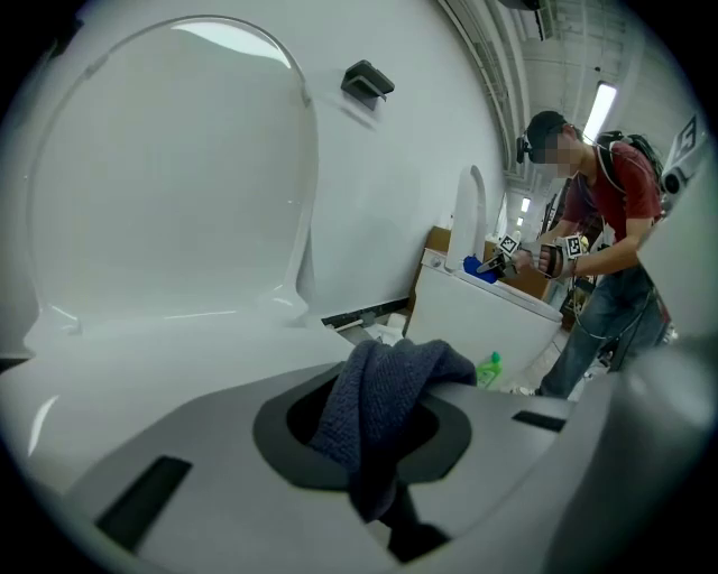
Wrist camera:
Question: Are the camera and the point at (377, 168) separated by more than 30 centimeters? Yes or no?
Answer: Yes

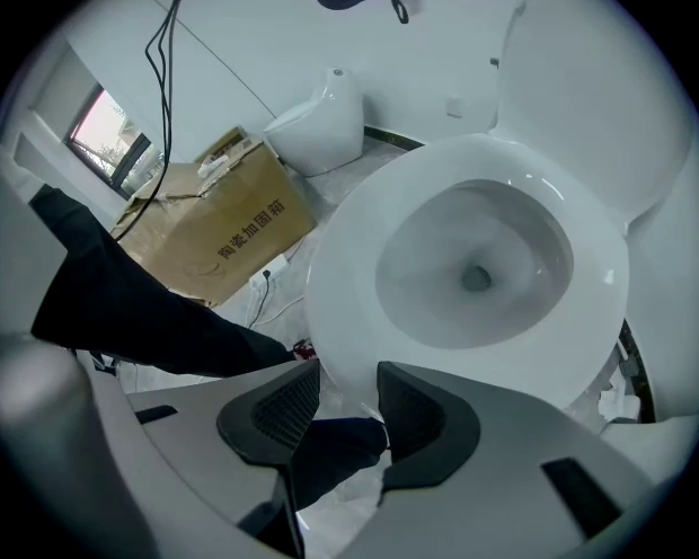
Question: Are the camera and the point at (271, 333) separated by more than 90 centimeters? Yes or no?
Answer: No

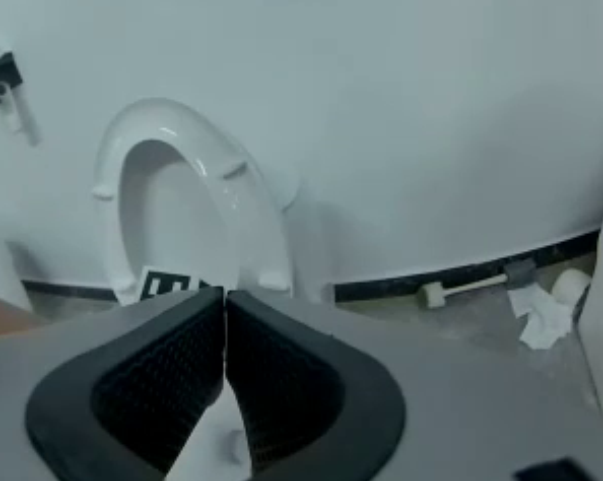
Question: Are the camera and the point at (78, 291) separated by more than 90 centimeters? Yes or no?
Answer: Yes

